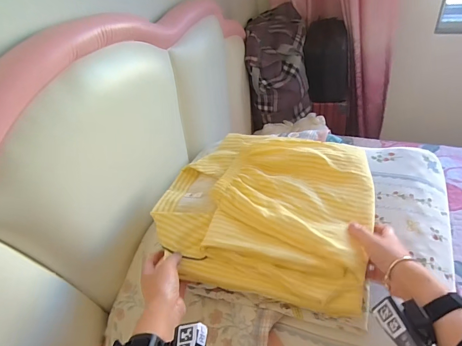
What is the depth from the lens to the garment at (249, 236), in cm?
57.1
